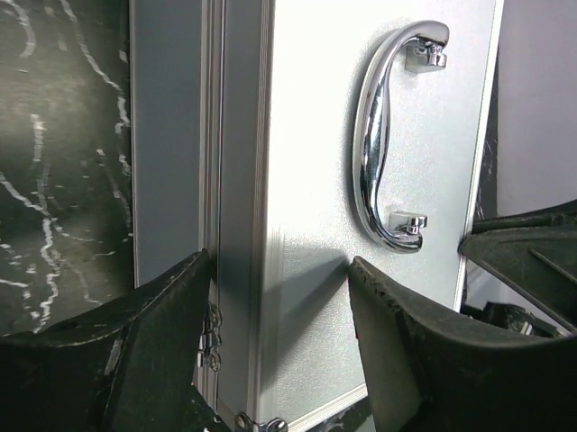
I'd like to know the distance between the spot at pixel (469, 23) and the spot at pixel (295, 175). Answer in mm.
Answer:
134
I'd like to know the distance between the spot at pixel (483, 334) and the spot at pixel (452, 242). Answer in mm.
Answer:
145
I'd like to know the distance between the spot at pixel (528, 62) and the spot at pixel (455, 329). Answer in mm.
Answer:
655
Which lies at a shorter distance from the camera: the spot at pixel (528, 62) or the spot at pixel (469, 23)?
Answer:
spot at pixel (469, 23)
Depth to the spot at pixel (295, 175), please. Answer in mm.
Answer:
121
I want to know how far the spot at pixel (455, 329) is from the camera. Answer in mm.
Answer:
74
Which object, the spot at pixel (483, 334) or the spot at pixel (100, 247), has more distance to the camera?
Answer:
spot at pixel (100, 247)
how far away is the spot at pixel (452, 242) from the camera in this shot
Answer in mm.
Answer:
202
